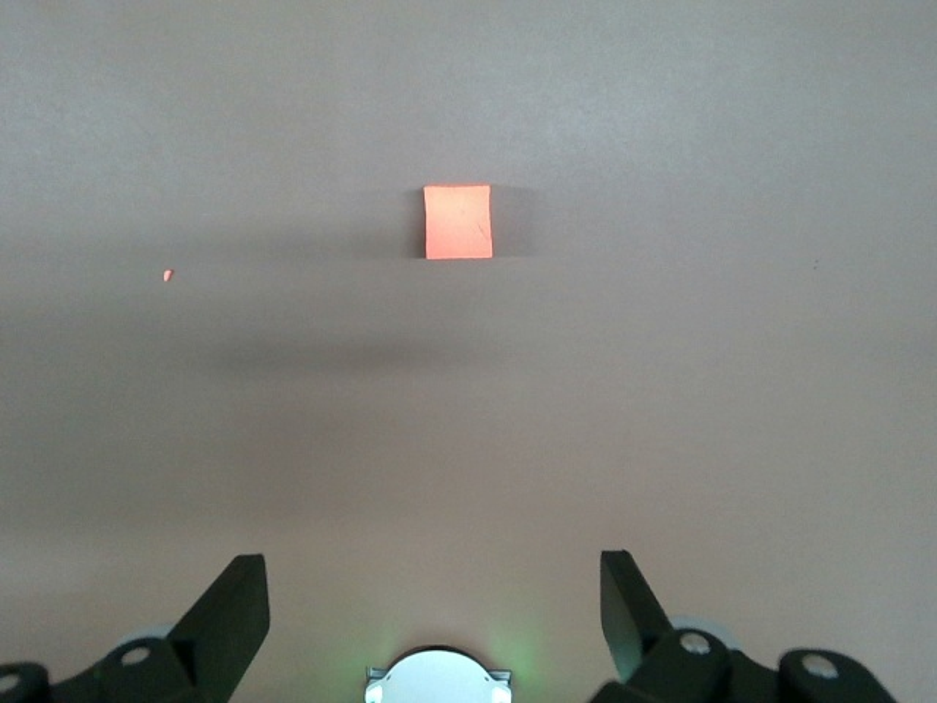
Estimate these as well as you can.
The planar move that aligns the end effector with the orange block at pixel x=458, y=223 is 0.2 cm to the right and 13.5 cm up.
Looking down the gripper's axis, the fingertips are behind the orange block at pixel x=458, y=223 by 35.5 cm.
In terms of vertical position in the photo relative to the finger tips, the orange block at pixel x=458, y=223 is further up.
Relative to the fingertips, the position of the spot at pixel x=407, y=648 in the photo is lower.
